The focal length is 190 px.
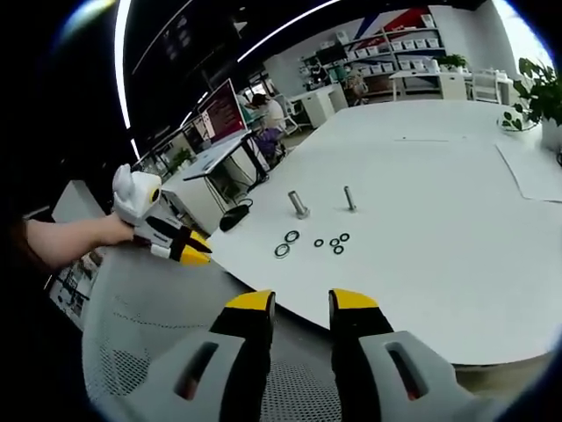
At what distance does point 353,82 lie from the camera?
3.70 metres

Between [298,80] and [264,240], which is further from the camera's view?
[298,80]

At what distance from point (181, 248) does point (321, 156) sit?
1.813ft

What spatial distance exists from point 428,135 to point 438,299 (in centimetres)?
52.3

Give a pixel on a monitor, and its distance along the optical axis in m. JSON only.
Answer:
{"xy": [224, 110], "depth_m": 0.691}

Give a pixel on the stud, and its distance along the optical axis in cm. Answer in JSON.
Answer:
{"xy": [349, 199], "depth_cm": 35.9}

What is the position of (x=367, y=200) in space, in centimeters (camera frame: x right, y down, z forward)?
(16.1, -2.0, 37.8)

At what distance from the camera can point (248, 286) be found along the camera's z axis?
34.4 cm

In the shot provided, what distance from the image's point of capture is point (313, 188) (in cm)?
50.6

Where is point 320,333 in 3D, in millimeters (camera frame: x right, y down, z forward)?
(38, 178, 219)

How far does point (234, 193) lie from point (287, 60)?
15.975 feet

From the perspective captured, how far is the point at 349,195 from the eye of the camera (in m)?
0.35

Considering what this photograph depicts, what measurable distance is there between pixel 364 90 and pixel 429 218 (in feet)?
18.33

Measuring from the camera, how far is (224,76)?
3.84 m

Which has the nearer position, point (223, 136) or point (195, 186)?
point (223, 136)

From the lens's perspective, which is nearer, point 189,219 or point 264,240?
point 264,240

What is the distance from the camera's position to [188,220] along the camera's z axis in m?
2.44

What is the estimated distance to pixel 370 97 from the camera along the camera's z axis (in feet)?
15.04

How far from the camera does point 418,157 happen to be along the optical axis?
1.311ft
